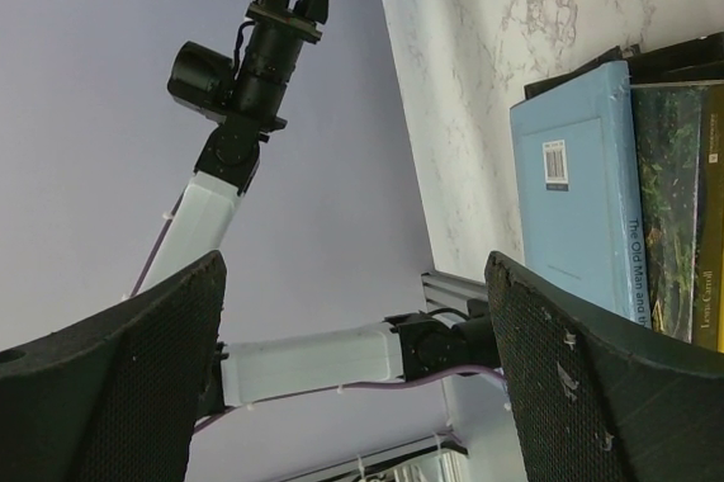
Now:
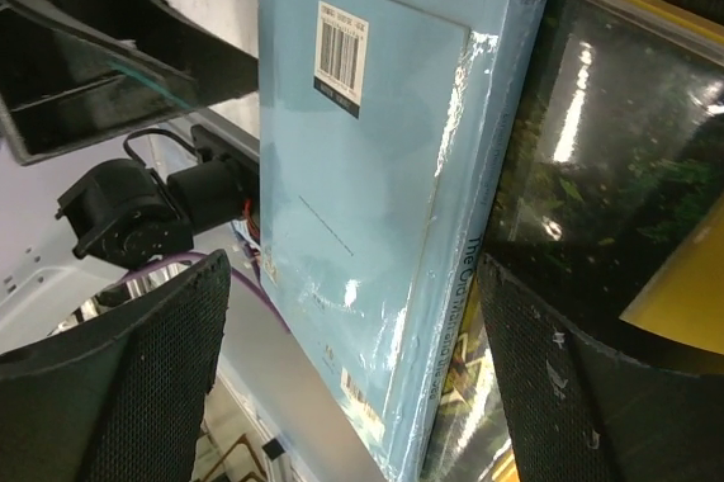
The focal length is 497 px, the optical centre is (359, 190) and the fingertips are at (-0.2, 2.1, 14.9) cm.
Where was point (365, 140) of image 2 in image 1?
[573, 199]
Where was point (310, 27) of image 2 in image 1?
[540, 159]
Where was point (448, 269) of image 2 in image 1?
[624, 246]
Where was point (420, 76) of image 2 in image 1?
[588, 151]
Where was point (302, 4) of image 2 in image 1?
[535, 149]
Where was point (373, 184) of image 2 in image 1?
[582, 225]
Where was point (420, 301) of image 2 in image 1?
[617, 276]
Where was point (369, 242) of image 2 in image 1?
[586, 259]
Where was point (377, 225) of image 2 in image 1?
[587, 244]
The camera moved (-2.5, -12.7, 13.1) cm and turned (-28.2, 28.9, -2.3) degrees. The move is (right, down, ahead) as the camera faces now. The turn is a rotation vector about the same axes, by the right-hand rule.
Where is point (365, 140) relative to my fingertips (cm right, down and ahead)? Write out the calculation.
Same point in image 1: (573, 199)
Lens distortion: small
Corrected for the turn = (573, 199) rotated by (28.2, -28.9, 2.3) degrees = (319, -56)
Parallax in y = -56 - 140 = -196 px
Pixels from centre = -56 - 190 = -246 px
Depth = (focal length · move down - pixels from centre · move ahead) / parallax = (497 · (-12.7) - (-246) · 13.1) / (-196) = (-6311.9 - (-3222.6)) / (-196) = -3089.3 / (-196) = 15.8 cm
Right of the camera = (x - centre x) · depth / focal length = (365 - 359) · 15.8 / 497 = 0.2 cm
Down from the camera = (y - centre y) · depth / focal length = (140 - 190) · 15.8 / 497 = -1.6 cm
Offset = (right, down, depth) - fingertips = (0.2, -1.6, 15.8) - (-0.2, 2.1, 14.9) = (0.4, -3.7, 0.9) cm
Would closing now pinch that exact spot? no
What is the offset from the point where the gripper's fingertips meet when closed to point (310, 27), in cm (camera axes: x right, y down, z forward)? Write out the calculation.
Same point in image 1: (540, 159)
Lens distortion: small
Corrected for the turn = (540, 159) rotated by (28.2, -28.9, 2.3) degrees = (291, -110)
Parallax in y = -110 - 27 = -137 px
Pixels from centre = -110 - 190 = -300 px
Depth = (focal length · move down - pixels from centre · move ahead) / parallax = (497 · (-12.7) - (-300) · 13.1) / (-137) = (-6311.9 - (-3930)) / (-137) = -2381.9 / (-137) = 17.4 cm
Right of the camera = (x - centre x) · depth / focal length = (310 - 359) · 17.4 / 497 = -1.7 cm
Down from the camera = (y - centre y) · depth / focal length = (27 - 190) · 17.4 / 497 = -5.7 cm
Offset = (right, down, depth) - fingertips = (-1.7, -5.7, 17.4) - (-0.2, 2.1, 14.9) = (-1.5, -7.8, 2.5) cm
Would closing now pinch that exact spot? no
